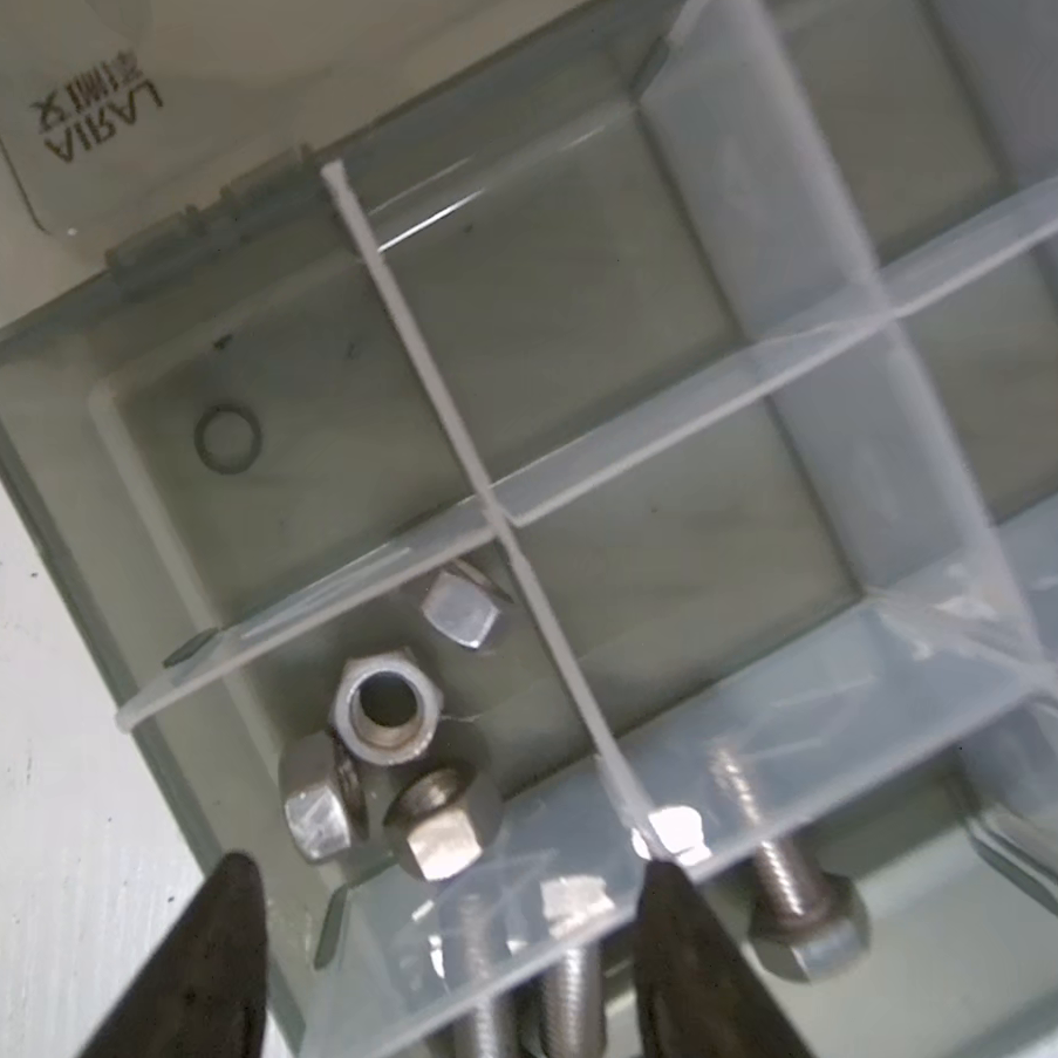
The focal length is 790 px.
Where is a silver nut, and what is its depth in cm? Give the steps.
Pixel: (444, 821)
Edges: (396, 858), (493, 785)
Size in the image = √((493 - 396)² + (858 - 785)²) = 121 px
Real size ≈ 2.4 cm
Distance from the camera = focal length × real size / size in the image = 790 × 2.4 / 121 = 15.7 cm
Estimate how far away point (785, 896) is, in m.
0.17
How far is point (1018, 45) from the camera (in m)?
0.17
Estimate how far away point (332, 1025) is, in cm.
14.1
